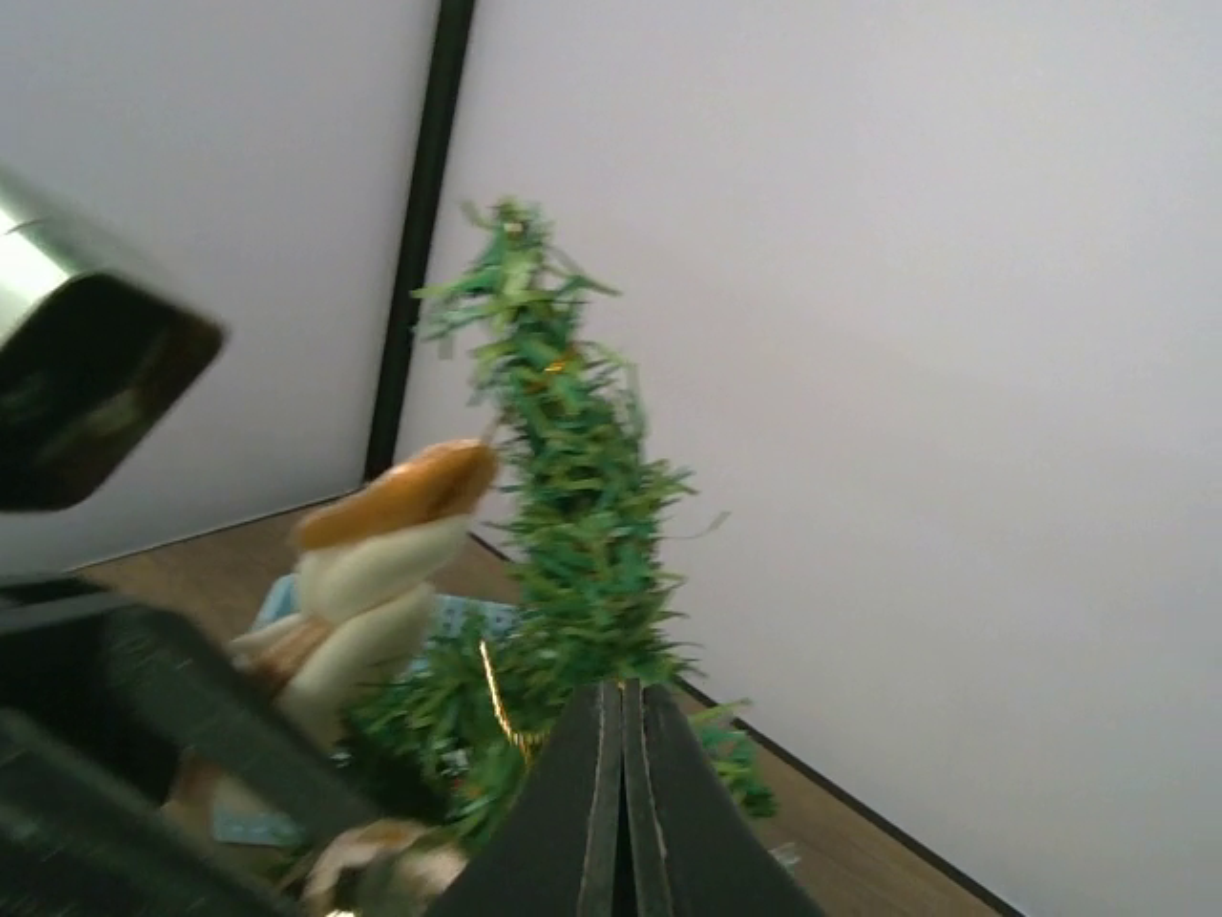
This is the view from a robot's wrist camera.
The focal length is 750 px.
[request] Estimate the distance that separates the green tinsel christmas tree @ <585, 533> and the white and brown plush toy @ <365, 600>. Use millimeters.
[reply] Roughly 61 millimeters.
